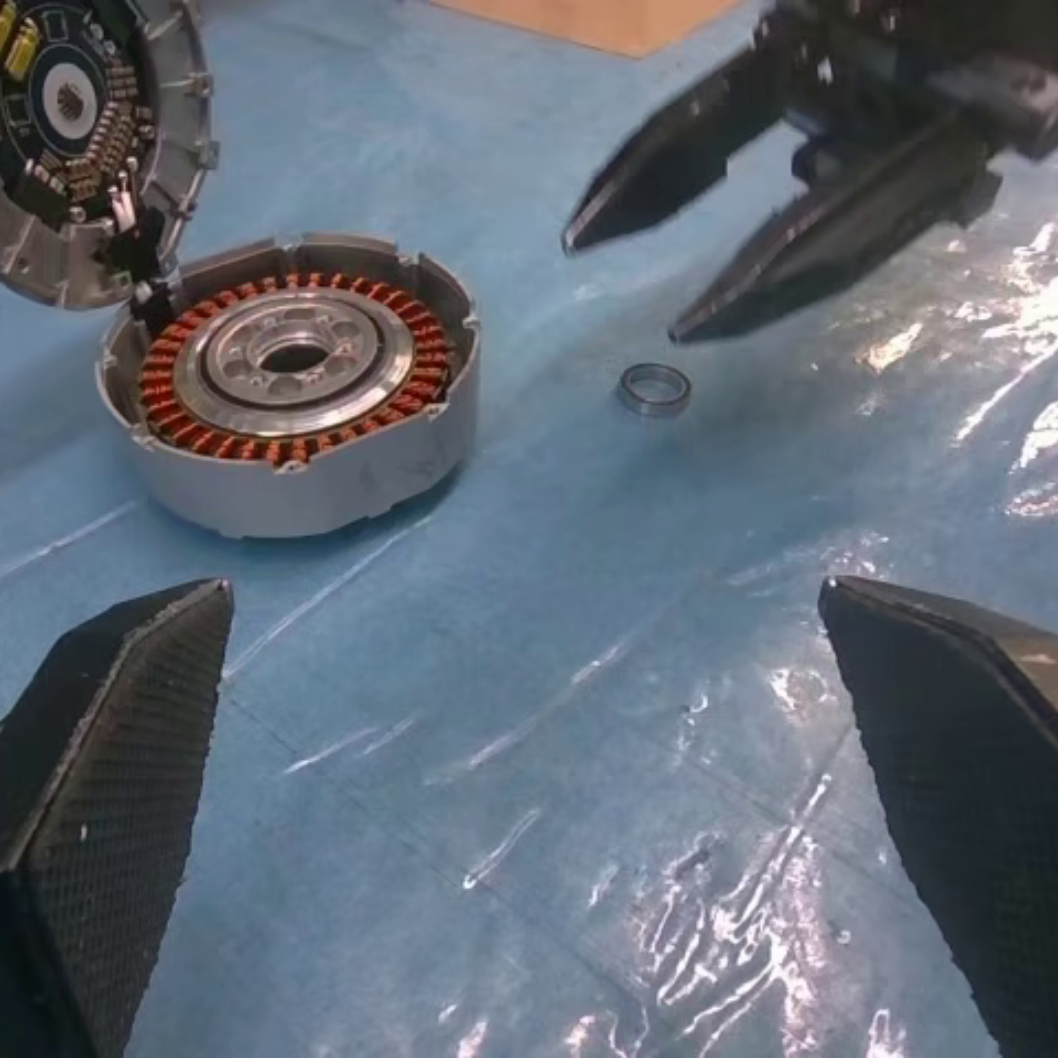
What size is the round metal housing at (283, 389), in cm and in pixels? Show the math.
Actual span: about 8.6 cm
Endpoints: (131, 440), (476, 325)
Span in the image = sqrt((476 - 131)^2 + (440 - 325)^2) = 364 px
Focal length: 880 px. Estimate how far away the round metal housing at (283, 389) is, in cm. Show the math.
Distance from the camera = focal length * actual span / span in the image = 880 * 8.6 / 364 = 20.8 cm
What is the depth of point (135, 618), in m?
0.084
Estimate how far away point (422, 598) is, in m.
0.192
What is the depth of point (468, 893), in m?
0.149
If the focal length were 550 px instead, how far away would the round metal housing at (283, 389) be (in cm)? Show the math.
Distance from the camera = focal length * actual span / span in the image = 550 * 8.6 / 364 = 13.0 cm
